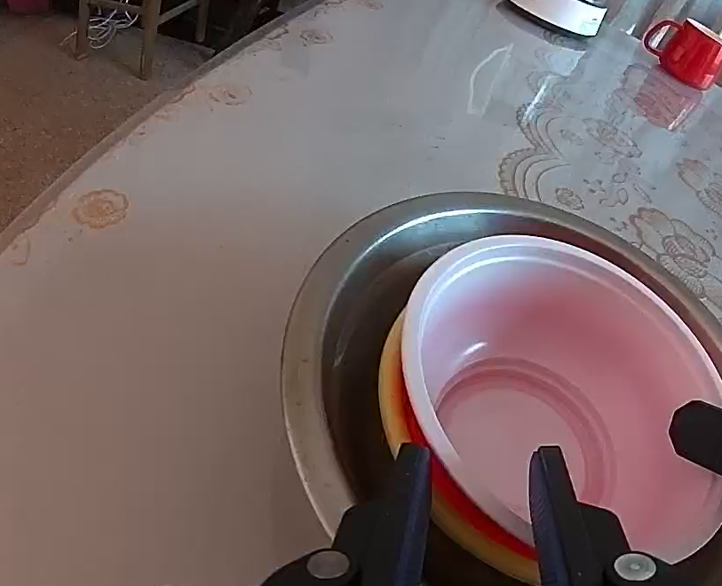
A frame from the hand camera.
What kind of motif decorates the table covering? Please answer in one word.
Floral

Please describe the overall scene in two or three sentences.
A metal basin holding several nested bowls, the uppermost of which is pale pink, rests on a table with a glossy, patterned covering. A red mug and part of a white object with a dark base stand towards the far side of the table. Dark gripper fingers are visible at the bottom of the view, and the legs of a piece of wooden furniture can be seen on the floor beyond the table.

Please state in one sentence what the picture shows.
The picture shows a gripper positioned over a stack of colourful bowls nested in a metal basin on a table.

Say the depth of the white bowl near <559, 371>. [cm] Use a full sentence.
From where the picture was taken, the white bowl near <559, 371> is about 19.3 cm away.

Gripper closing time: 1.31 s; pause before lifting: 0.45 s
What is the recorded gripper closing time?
1.31 s

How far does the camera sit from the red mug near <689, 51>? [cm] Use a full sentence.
The z-distance from the camera to the red mug near <689, 51> is 61.2 cm.

